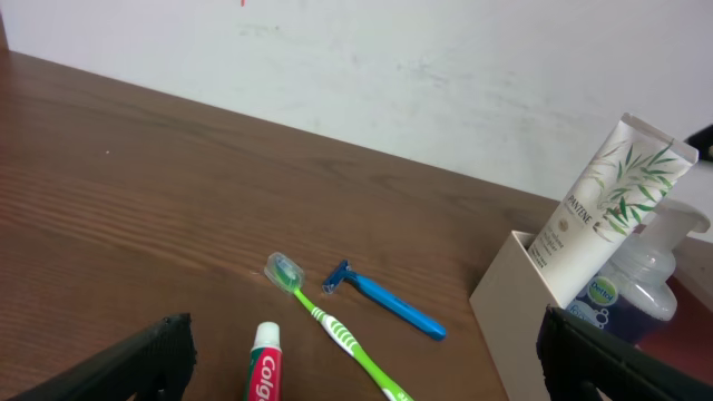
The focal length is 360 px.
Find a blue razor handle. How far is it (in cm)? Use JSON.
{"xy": [407, 312], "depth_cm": 31.8}
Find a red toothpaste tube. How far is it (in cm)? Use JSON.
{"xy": [265, 352], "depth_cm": 23.9}
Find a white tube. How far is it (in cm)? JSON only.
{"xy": [637, 166], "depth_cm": 23.7}
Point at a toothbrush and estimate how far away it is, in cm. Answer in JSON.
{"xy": [283, 272], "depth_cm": 31.5}
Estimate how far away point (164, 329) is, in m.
0.08
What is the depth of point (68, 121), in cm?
44.5
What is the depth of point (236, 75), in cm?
57.0
